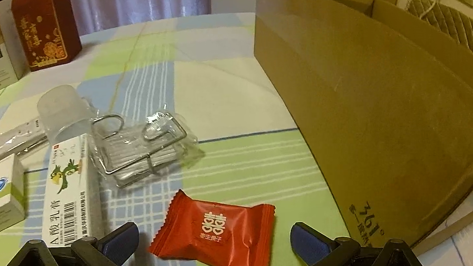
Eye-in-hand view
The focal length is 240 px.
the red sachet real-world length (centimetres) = 6.6
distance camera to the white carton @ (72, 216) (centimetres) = 13.8
